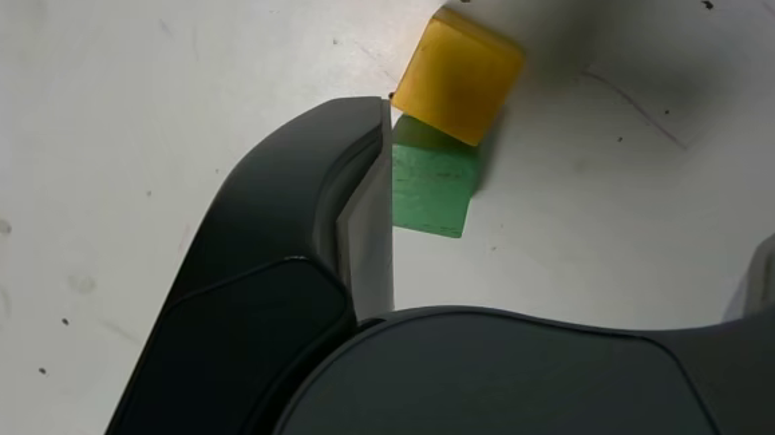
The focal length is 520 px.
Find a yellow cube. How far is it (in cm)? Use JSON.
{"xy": [459, 75], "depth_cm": 21.1}
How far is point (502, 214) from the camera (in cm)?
27.0
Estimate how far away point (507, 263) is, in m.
0.278
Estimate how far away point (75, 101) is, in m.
0.295
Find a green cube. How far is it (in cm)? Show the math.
Position in the image: (433, 189)
Endpoints: (421, 230), (440, 133)
Size in the image = sqrt((440 - 421)^2 + (230 - 133)^2) = 99 px
Real size ≈ 4.5 cm
Distance from the camera = focal length * real size / size in the image = 520 * 4.5 / 99 = 23.6 cm
